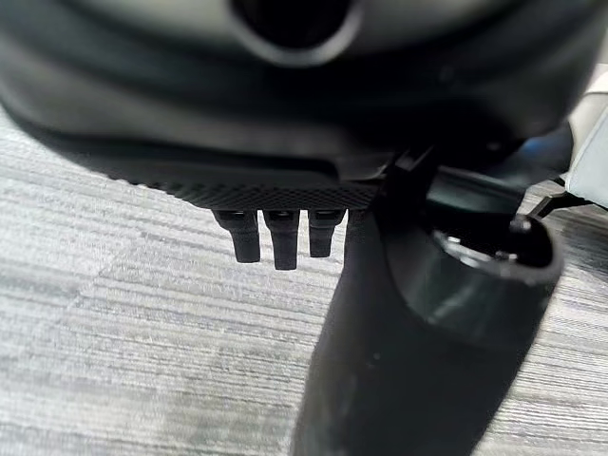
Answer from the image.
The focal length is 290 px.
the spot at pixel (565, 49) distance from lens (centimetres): 4
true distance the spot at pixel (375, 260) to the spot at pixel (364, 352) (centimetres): 2
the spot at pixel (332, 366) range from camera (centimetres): 7
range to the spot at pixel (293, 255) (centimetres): 20
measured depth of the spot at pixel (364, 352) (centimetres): 6
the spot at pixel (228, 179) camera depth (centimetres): 7
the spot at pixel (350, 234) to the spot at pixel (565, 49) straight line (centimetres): 10
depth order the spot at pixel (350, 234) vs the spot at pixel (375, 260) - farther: spot at pixel (350, 234)
